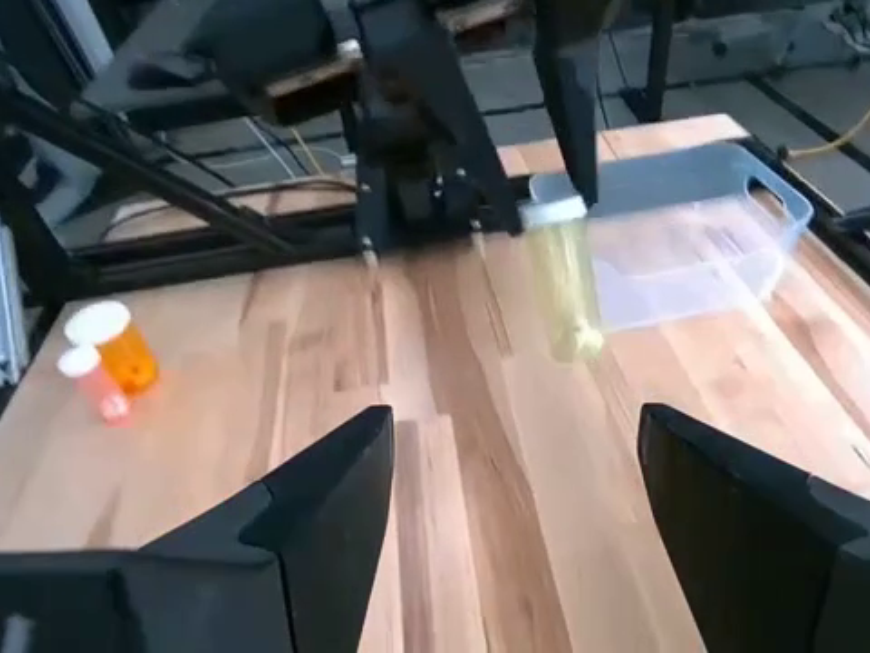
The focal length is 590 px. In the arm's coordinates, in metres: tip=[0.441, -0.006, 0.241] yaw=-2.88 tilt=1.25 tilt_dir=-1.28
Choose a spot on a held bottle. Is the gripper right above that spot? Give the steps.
Held bottle: at (562, 272)
Spot straight below the gripper: below the picture
Error right in the picture ≈ 0.022 m
Error up in the picture ≈ 0.114 m
Picture right, in the arm's axes = (cos(yaw), sin(yaw)) = (cos(-2.88), sin(-2.88)) = (-0.966, -0.259)
Picture up, in the arm's axes = (-sin(yaw), cos(yaw)) = (0.259, -0.966)
Move = error right × picture right + error up × picture up = 0.022 × (-0.966, -0.259) + 0.114 × (0.259, -0.966) = (0.008, -0.116) m
New position = tip + move = (0.441, -0.006) + (0.008, -0.116) = (0.449, -0.122) m
Distance to move = √(0.008² + (-0.116)²) = 0.116 m
Lined up (within 0.02 m)? 0.116 ≥ 0.02, so no
